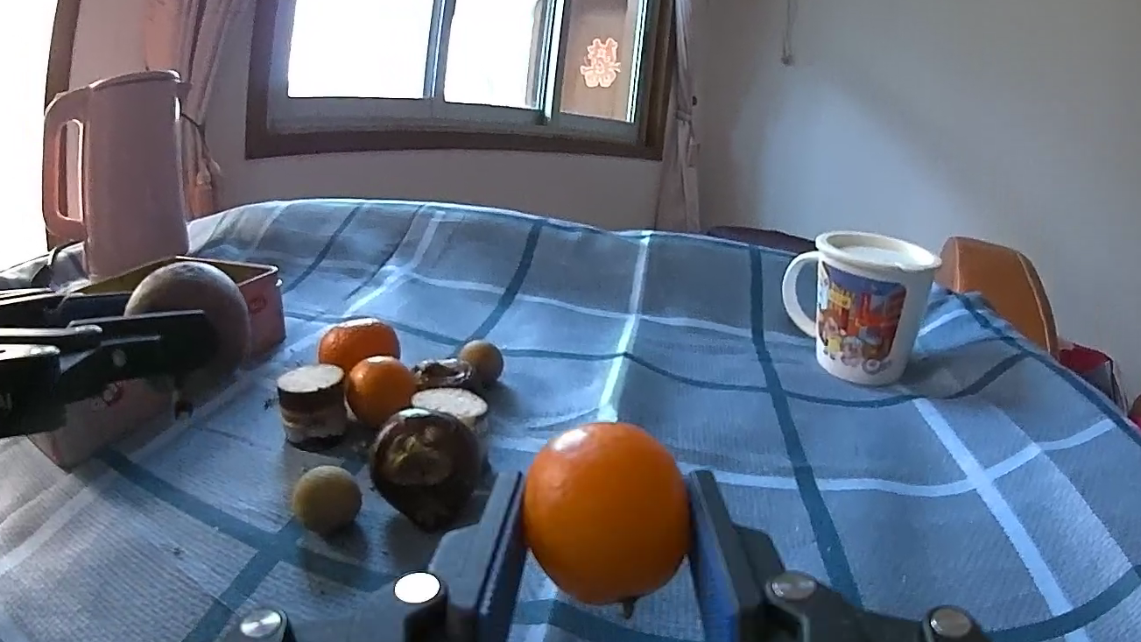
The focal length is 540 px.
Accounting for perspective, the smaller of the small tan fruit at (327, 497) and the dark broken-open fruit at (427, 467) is the small tan fruit.
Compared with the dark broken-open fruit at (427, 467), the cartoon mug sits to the right in the photo.
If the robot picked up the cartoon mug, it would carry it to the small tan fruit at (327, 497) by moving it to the left in the frame.
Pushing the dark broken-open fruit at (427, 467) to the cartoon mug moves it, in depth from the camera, farther
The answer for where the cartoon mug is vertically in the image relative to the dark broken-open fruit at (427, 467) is up.
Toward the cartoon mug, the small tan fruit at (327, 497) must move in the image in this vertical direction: up.
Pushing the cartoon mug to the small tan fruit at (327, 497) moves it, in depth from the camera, closer
